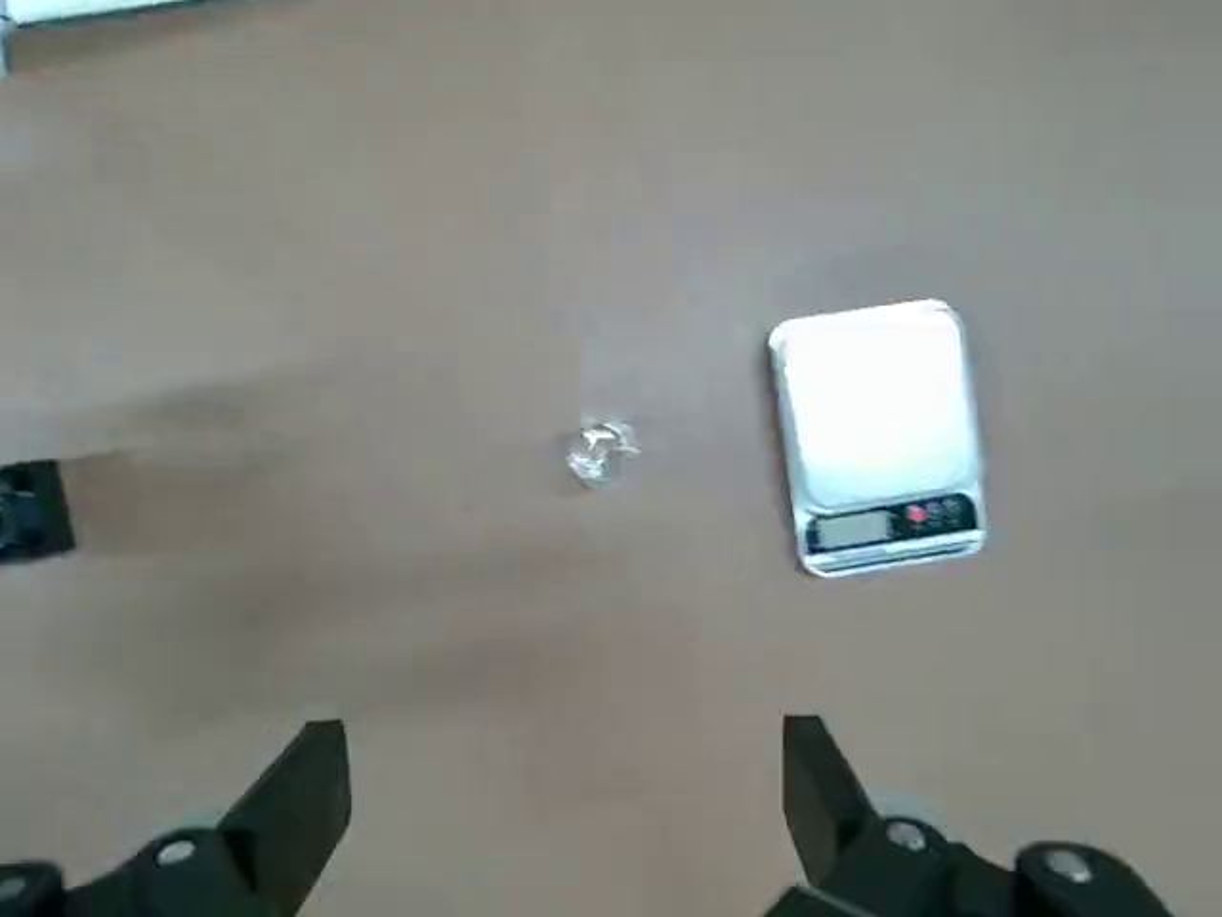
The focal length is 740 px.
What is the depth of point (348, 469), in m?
0.597
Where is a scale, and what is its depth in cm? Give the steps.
Position in the image: (879, 438)
Endpoints: (862, 308), (897, 563)
Apparent size = sqrt((897 - 862)^2 + (563 - 308)^2) = 257 px
Real size ≈ 20.1 cm
Distance = focal length * real size / apparent size = 740 * 20.1 / 257 = 57.9 cm
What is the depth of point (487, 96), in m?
0.582
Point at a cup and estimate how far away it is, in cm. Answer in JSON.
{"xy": [598, 453], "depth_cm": 59.5}
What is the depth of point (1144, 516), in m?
0.597
